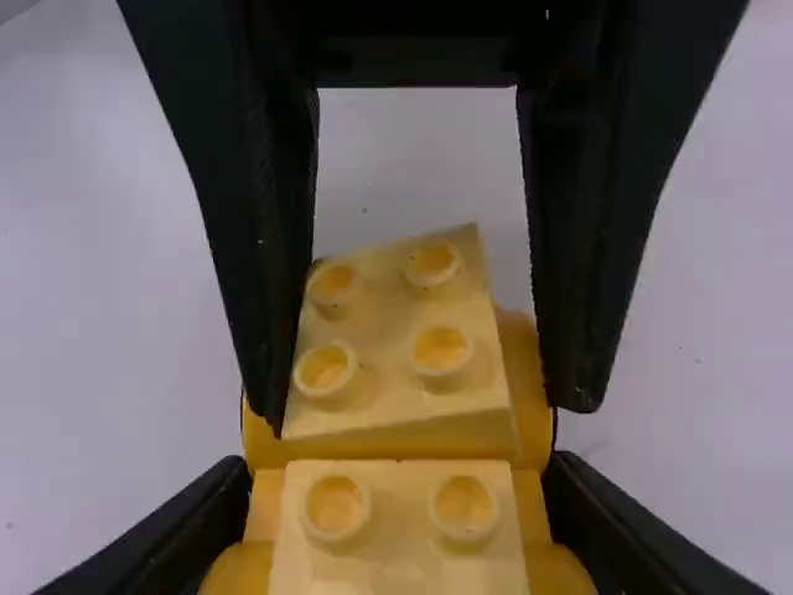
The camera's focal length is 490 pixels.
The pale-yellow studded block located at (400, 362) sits 7.4 cm from the camera.
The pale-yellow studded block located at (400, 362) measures 3.2 cm across.
